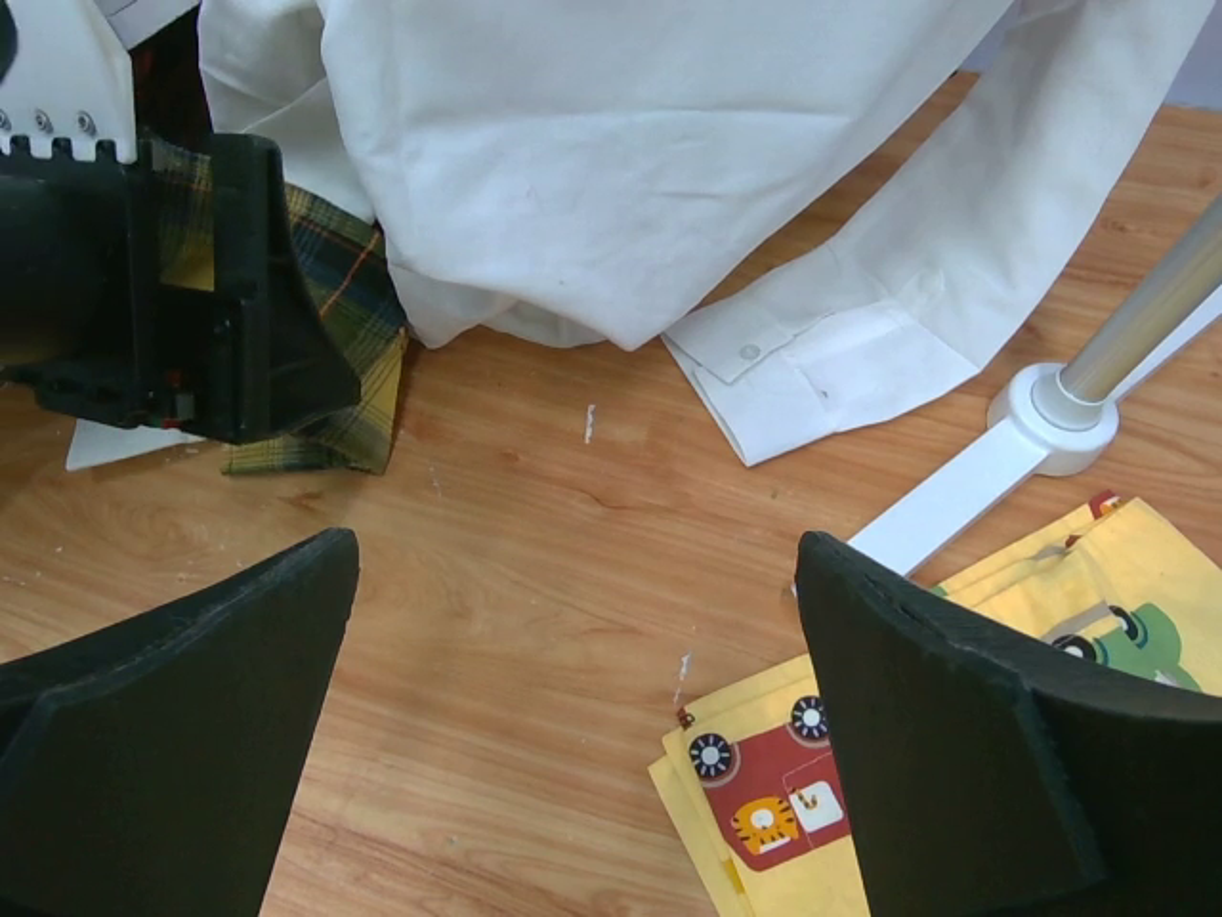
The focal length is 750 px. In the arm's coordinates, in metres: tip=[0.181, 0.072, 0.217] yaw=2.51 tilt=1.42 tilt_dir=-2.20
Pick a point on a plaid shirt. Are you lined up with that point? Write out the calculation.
Plaid shirt: at (340, 249)
Where the gripper would land if it went straight down: (591, 749)
Offset right in the picture ≈ -0.131 m
Offset up in the picture ≈ 0.231 m
Picture right, in the arm's axes = (cos(yaw), sin(yaw)) = (cos(2.51), sin(2.51)) = (-0.807, 0.590)
Picture up, in the arm's axes = (-sin(yaw), cos(yaw)) = (-0.590, -0.807)
Move = offset right × picture right + offset up × picture up = -0.131 × (-0.807, 0.590) + 0.231 × (-0.590, -0.807) = (-0.031, -0.264) m
New position = tip + move = (0.181, 0.072) + (-0.031, -0.264) = (0.150, -0.192) m
Distance to move = √((-0.031)² + (-0.264)²) = 0.266 m
Lined up (within 0.02 m)? 0.266 ≥ 0.02, so no
